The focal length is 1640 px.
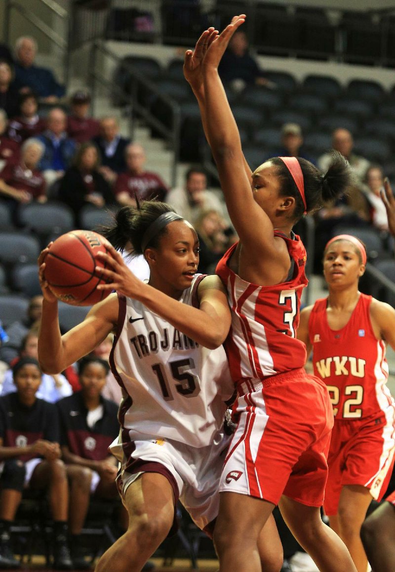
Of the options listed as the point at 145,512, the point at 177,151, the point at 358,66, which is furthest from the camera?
the point at 358,66

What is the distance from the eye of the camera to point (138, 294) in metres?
5.79

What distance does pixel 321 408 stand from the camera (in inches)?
257

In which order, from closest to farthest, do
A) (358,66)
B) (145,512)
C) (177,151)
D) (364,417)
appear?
1. (145,512)
2. (364,417)
3. (177,151)
4. (358,66)

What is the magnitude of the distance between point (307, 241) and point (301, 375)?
377 inches

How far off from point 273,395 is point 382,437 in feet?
8.05

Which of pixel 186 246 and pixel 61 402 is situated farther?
pixel 61 402

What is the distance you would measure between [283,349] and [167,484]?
0.71m

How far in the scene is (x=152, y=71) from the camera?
23289mm

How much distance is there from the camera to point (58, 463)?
11728 mm

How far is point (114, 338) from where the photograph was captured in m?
6.71

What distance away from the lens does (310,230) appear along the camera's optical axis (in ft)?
52.1

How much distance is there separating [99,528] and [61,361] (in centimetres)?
618

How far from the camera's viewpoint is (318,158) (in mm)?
20348

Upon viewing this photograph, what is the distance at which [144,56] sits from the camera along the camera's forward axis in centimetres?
2449

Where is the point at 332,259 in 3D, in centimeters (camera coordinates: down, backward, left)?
(-15, -913, -75)

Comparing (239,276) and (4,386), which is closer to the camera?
(239,276)

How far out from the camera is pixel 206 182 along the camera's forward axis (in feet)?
62.3

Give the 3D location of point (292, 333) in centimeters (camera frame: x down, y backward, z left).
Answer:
(19, -661, -38)

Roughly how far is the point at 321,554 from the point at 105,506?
18.3ft

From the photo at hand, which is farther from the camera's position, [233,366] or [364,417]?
[364,417]

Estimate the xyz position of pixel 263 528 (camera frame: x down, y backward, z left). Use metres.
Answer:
(0.97, -6.60, -0.27)

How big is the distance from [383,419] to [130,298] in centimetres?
273
